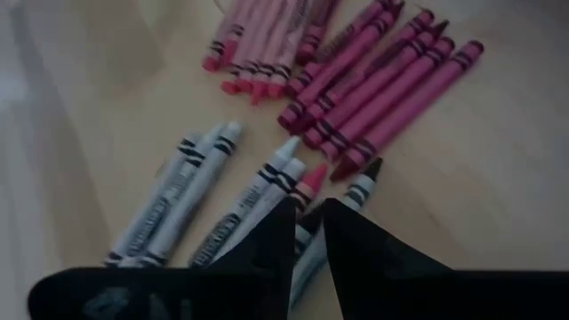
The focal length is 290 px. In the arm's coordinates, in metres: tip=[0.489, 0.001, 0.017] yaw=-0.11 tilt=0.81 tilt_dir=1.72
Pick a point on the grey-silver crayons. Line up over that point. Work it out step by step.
Grey-silver crayons: pixel (192, 200)
Spot straight below the gripper: (316, 217)
Offset right in the picture ≈ -0.056 m
Offset up in the picture ≈ 0.010 m
Picture right, in the arm's axes = (cos(yaw), sin(yaw)) = (cos(-0.11), sin(-0.11)) = (0.994, -0.110)
Picture up, in the arm's axes = (-sin(yaw), cos(yaw)) = (0.110, 0.994)
Move = offset right × picture right + offset up × picture up = -0.056 × (0.994, -0.110) + 0.010 × (0.110, 0.994) = (-0.055, 0.016) m
Goal = tip + move = (0.489, 0.001) + (-0.055, 0.016) = (0.434, 0.017) m
Length of the move = √((-0.055)² + 0.016²) = 0.057 m
Lined up before moving (within 0.02 m)? 0.057 ≥ 0.02, so no
